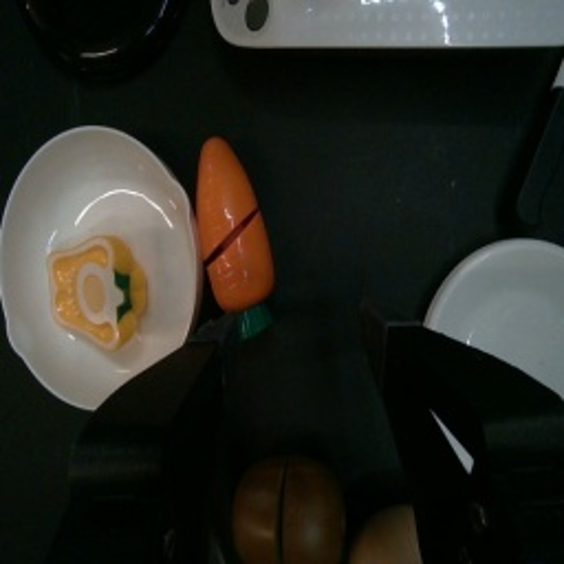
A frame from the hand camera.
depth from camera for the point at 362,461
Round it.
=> Depth: 21 centimeters.
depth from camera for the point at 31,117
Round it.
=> Depth: 23 centimeters.
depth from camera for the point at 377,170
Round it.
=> Depth: 20 centimeters.
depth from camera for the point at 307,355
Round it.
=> Depth: 21 centimeters.
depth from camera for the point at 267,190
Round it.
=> Depth: 21 centimeters.
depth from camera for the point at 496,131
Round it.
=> Depth: 20 centimeters.
